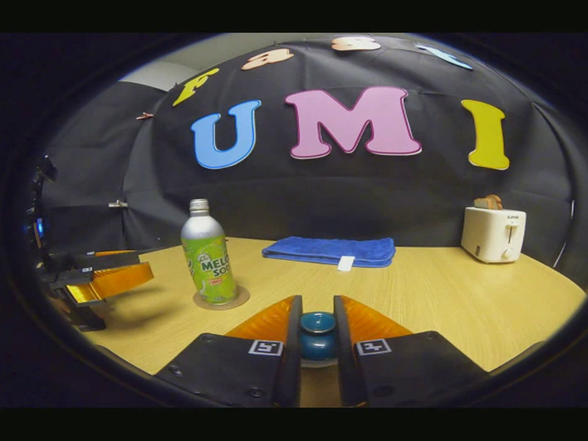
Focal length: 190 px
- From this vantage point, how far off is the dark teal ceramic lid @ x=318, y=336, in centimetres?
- Roughly 8.9 centimetres from the viewpoint.
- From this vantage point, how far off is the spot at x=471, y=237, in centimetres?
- Roughly 29.4 centimetres from the viewpoint.
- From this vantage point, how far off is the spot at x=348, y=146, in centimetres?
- Roughly 45.5 centimetres from the viewpoint.
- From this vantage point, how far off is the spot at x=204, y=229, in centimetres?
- Roughly 22.3 centimetres from the viewpoint.
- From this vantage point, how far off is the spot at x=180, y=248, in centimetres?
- Roughly 61.5 centimetres from the viewpoint.
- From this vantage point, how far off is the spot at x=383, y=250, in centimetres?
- Roughly 44.5 centimetres from the viewpoint.
